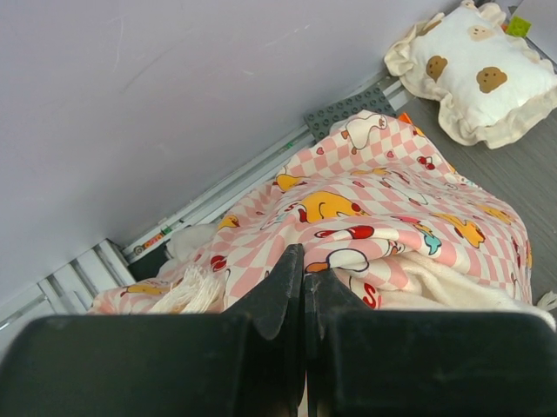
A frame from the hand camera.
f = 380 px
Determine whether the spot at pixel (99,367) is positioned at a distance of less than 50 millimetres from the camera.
Yes
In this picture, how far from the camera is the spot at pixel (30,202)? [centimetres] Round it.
35 centimetres
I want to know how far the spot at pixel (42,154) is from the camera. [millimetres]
309 millimetres
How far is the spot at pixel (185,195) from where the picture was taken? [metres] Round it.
0.52 metres
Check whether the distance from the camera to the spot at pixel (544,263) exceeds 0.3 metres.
Yes
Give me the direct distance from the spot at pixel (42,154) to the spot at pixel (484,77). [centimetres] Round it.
52 centimetres
